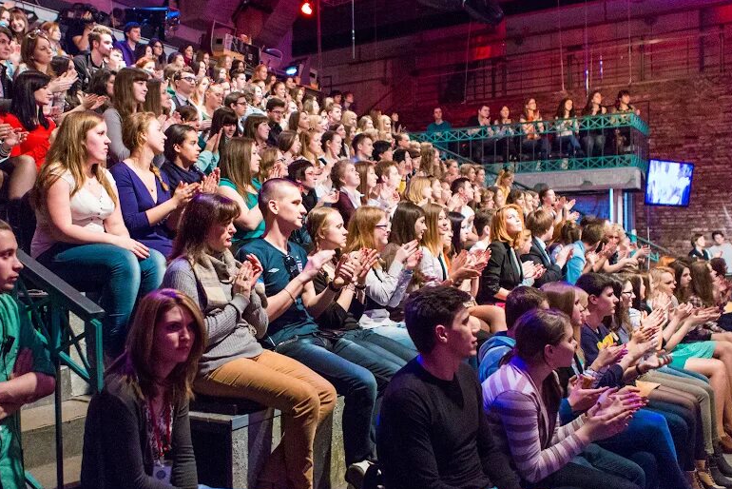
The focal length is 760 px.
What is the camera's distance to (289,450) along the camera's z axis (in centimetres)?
293

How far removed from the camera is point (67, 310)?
2.47 metres

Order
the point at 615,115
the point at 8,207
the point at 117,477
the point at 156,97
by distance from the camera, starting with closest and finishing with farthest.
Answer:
the point at 117,477
the point at 8,207
the point at 156,97
the point at 615,115

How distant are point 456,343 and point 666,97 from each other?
541 inches

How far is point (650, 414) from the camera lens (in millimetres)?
3663

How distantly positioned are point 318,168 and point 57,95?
71.2 inches

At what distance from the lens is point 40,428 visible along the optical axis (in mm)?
2791

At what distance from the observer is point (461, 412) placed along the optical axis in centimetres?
244

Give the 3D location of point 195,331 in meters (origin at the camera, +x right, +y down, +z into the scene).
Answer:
(-0.52, 0.27, 2.29)

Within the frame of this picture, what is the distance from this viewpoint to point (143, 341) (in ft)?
7.31

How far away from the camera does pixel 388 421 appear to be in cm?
233

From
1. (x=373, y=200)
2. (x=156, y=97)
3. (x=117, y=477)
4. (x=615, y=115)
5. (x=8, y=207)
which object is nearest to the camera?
(x=117, y=477)

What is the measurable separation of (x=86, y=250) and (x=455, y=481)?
5.76ft

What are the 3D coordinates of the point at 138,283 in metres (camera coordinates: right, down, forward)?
(-0.95, 0.16, 3.13)

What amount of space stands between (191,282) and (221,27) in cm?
1385

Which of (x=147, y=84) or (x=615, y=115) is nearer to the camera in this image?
(x=147, y=84)

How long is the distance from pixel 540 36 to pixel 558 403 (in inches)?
562

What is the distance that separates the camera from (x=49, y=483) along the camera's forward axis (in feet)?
8.79

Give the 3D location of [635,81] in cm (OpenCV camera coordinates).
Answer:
(515, -312, 1507)

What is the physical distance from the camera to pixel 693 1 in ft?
48.4

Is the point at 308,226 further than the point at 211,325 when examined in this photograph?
Yes

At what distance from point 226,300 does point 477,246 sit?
1.95 m

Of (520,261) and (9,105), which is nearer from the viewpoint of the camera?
(9,105)
